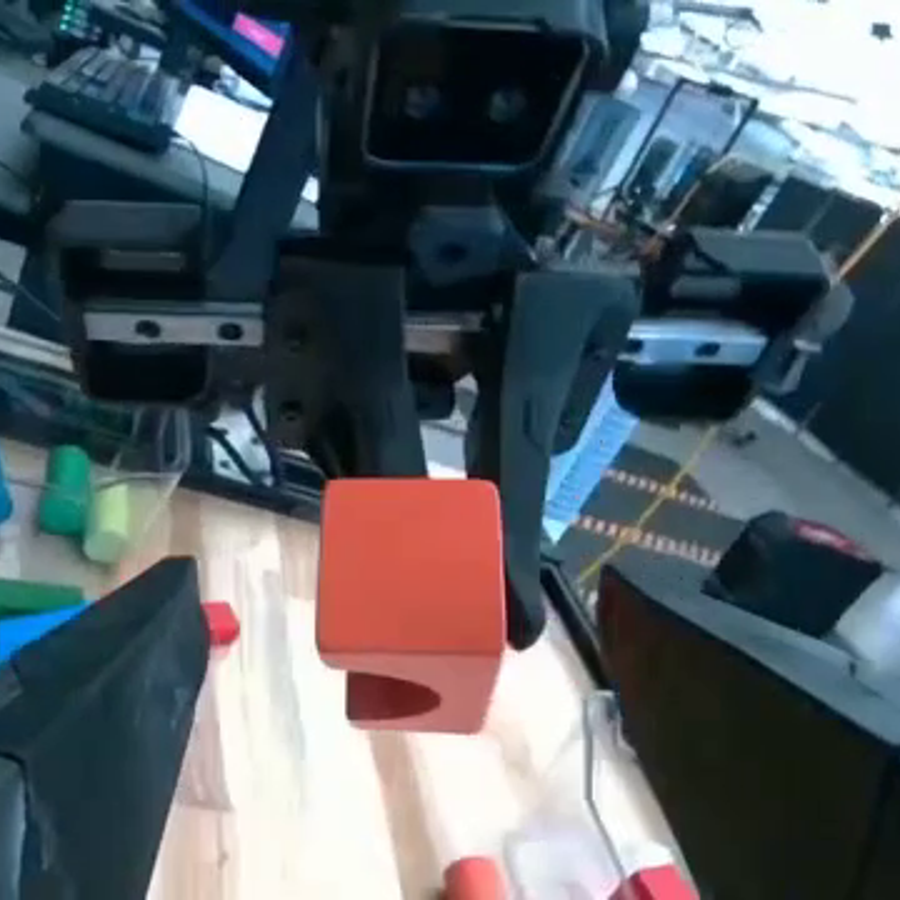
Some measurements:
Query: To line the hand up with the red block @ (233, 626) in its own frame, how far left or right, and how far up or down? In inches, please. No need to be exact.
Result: Left: 3 in and down: 9 in
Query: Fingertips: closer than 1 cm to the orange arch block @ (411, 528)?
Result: No
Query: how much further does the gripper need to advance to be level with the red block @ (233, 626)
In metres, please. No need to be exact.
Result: ~0.35 m
